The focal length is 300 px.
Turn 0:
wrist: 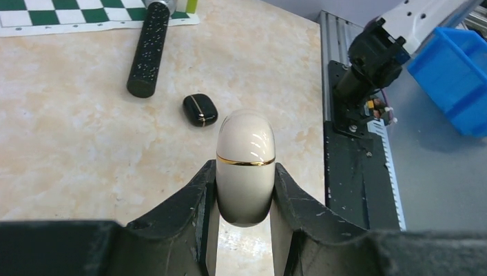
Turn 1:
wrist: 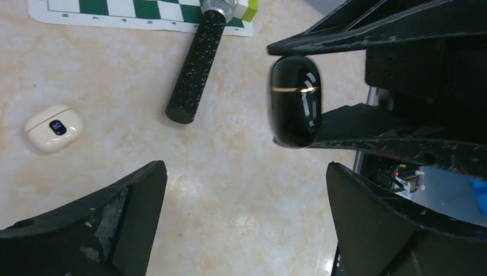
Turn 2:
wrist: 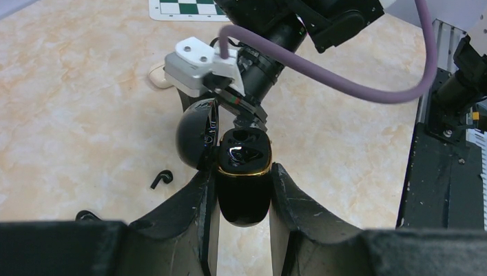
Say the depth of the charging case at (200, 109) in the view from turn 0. 42.3 centimetres
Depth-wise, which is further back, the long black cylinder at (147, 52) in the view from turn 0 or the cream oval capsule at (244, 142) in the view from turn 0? the long black cylinder
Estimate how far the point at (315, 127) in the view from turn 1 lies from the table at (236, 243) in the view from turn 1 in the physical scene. 28.9 centimetres
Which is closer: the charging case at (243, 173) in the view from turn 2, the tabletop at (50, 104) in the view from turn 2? the charging case
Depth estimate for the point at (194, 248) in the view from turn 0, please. 7.3 centimetres
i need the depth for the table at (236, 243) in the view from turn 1 38.6 centimetres
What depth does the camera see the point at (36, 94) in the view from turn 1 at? 34.5 centimetres
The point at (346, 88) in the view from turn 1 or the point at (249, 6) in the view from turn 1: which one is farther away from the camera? the point at (346, 88) in the view from turn 1
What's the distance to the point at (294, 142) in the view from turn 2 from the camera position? 45.9 centimetres
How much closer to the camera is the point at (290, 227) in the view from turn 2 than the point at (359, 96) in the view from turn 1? 52.7 centimetres
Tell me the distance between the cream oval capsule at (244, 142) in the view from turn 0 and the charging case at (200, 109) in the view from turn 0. 32.5 centimetres
